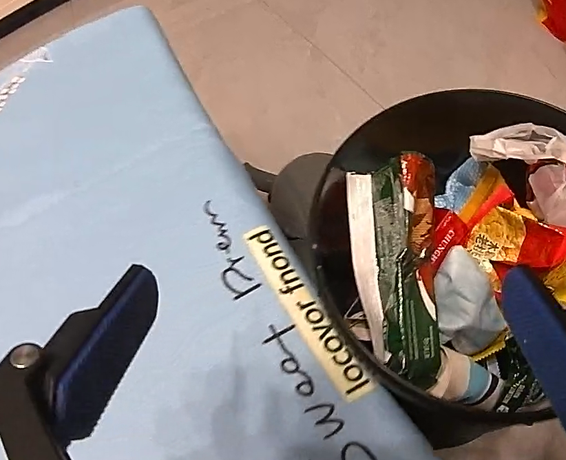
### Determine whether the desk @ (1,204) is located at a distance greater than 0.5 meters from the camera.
no

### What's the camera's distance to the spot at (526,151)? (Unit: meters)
~0.245 meters

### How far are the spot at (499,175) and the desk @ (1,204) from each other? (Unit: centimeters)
~39.3 centimeters

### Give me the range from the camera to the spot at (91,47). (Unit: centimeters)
~38.1 centimeters

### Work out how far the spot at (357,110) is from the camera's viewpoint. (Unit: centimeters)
~86.1 centimeters

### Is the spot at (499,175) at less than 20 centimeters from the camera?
no

